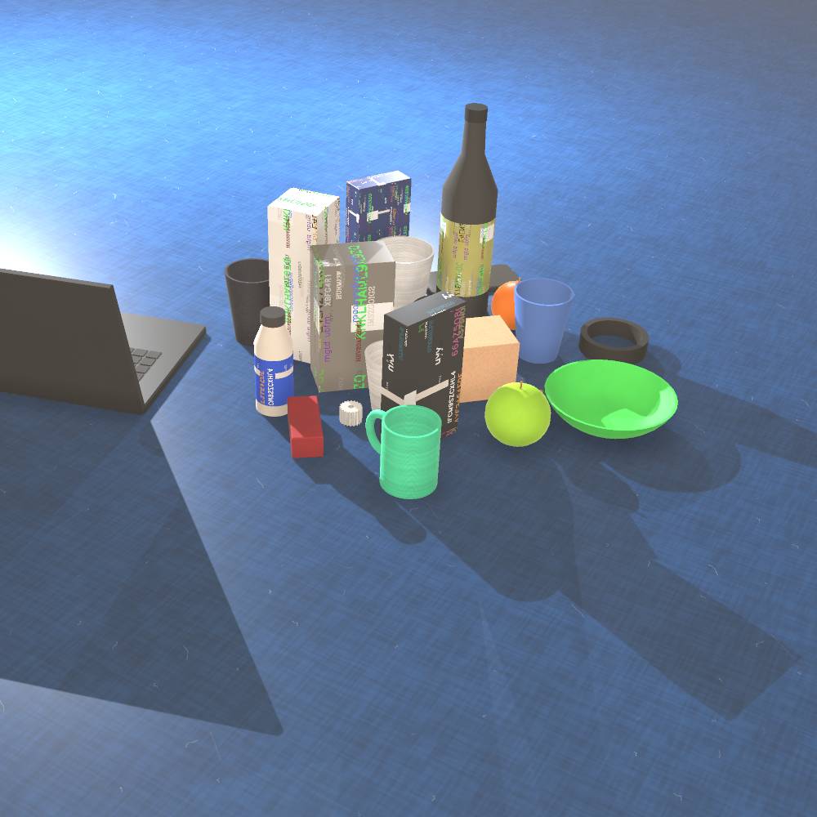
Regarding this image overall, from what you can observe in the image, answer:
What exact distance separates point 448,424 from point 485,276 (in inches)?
12.40

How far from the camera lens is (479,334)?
1.485 meters

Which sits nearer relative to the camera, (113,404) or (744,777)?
(744,777)

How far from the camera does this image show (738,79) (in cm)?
270.6

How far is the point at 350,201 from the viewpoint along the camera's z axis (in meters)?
1.650

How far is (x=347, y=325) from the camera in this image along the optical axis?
1.460 metres

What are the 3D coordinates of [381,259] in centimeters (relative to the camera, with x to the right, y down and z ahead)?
(-3.2, -18.2, 143.2)

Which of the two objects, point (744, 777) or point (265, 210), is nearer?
point (744, 777)

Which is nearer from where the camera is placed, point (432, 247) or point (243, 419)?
point (243, 419)

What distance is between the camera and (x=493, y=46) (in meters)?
2.842

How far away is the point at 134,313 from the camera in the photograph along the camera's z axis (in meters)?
1.658

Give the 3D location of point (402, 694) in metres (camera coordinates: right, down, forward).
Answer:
(-0.006, 0.262, 1.078)

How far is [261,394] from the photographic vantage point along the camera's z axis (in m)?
1.440

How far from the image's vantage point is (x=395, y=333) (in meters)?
1.310

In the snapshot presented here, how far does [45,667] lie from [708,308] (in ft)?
3.585

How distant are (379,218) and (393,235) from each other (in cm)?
4.1

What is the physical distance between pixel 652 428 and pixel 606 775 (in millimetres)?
504
